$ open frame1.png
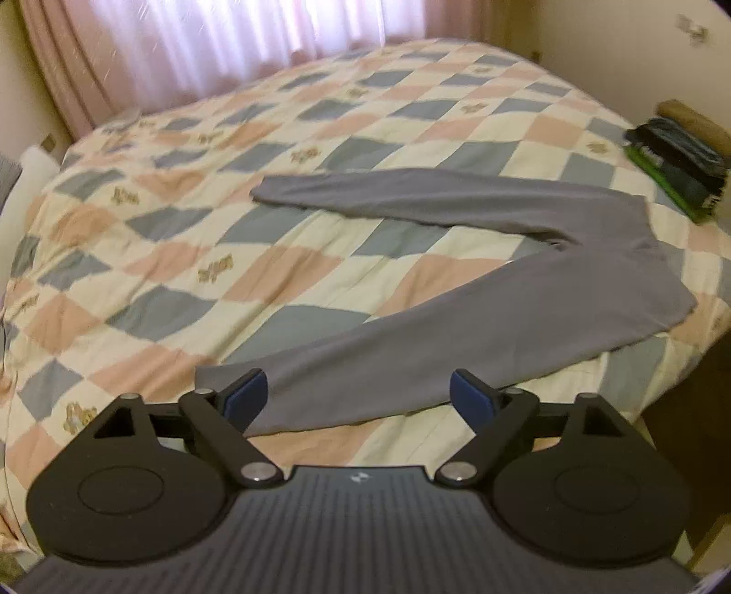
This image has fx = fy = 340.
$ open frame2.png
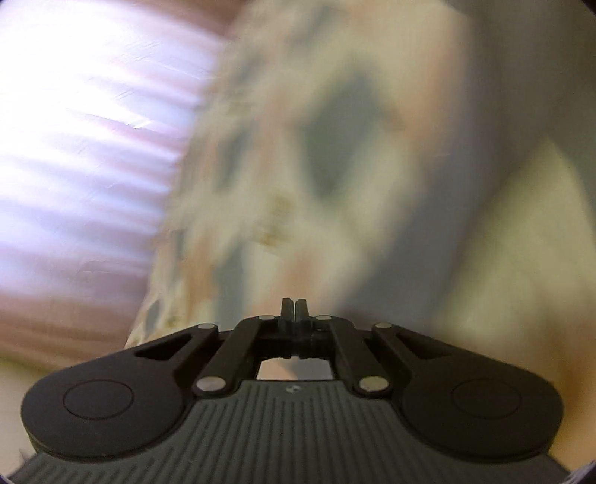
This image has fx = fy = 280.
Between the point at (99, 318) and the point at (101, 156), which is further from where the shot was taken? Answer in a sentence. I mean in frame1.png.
Of the point at (101, 156) and the point at (99, 318), the one with the larger depth is the point at (101, 156).
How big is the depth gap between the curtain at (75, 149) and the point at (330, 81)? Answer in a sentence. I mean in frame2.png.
The depth of the curtain at (75, 149) exceeds that of the point at (330, 81) by 0.694m.
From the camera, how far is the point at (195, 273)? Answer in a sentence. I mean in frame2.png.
Along the camera's viewing axis, the point at (195, 273) is 0.519m out.
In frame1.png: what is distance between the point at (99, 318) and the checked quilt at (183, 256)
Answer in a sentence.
The distance of the point at (99, 318) from the checked quilt at (183, 256) is about 0.212m.
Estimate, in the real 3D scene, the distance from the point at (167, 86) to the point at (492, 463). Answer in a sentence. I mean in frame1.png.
distance from the point at (167, 86) to the point at (492, 463) is roughly 1.994m
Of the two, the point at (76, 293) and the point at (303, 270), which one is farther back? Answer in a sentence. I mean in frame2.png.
Depth comparison of the point at (76, 293) and the point at (303, 270): the farther is the point at (76, 293).
